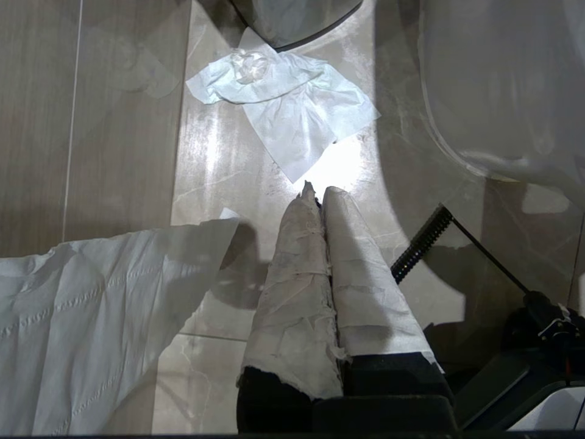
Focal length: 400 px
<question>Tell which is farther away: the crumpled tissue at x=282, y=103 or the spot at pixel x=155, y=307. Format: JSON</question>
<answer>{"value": "crumpled tissue at x=282, y=103"}</answer>
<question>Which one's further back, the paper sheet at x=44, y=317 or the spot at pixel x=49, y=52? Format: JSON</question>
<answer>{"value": "spot at pixel x=49, y=52"}</answer>
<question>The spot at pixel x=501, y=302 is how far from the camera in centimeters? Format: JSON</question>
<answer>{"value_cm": 61.0}</answer>
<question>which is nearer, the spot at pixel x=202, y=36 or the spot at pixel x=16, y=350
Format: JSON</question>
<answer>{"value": "spot at pixel x=16, y=350"}</answer>
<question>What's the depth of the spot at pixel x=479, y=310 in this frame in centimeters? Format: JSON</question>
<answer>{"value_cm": 61.0}</answer>
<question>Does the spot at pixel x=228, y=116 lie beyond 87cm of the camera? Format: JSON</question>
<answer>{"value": false}</answer>
